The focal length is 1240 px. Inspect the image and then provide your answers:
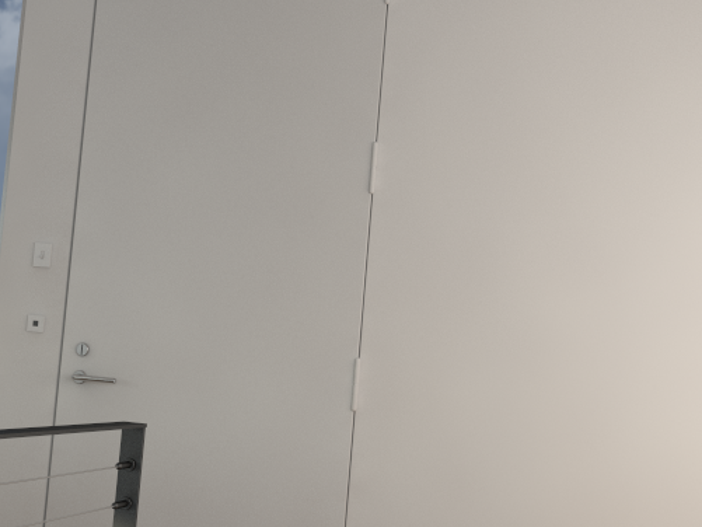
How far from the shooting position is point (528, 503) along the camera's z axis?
10.6 feet

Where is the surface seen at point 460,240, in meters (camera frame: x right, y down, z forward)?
(0.29, -0.06, 3.34)

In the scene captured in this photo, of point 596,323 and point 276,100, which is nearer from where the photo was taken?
point 596,323

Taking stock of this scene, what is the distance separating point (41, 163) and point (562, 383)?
1644 millimetres

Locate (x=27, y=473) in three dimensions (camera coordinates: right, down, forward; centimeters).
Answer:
(-94, 61, 358)

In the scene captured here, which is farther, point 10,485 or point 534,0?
point 10,485

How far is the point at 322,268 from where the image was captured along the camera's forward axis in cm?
342

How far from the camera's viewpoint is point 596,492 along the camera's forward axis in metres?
3.20

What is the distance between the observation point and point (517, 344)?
328 centimetres

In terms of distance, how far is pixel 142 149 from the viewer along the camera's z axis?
3586 millimetres

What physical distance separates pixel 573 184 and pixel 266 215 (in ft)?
2.78

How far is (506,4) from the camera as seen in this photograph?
11.1 ft

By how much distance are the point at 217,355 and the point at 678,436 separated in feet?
4.11

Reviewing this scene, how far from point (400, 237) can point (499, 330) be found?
368 millimetres

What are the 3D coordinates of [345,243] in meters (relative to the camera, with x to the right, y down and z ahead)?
(-0.02, -0.06, 3.42)

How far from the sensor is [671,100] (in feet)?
10.7

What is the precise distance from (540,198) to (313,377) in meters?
0.78

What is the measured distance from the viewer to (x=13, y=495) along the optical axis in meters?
3.58

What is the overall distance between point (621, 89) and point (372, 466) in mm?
1198

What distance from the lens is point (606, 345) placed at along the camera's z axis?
10.6 ft

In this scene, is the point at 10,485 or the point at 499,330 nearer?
the point at 499,330
